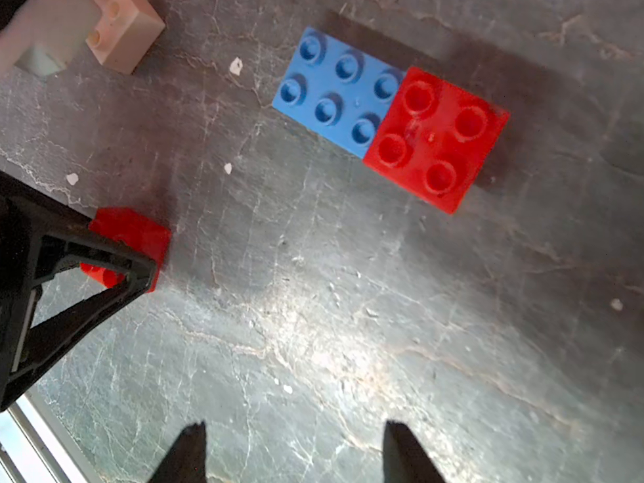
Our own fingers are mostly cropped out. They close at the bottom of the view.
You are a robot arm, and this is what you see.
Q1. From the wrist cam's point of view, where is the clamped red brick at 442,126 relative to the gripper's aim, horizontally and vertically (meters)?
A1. right 0.044 m, then up 0.048 m

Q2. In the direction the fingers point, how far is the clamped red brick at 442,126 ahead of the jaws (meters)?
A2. 0.064 m

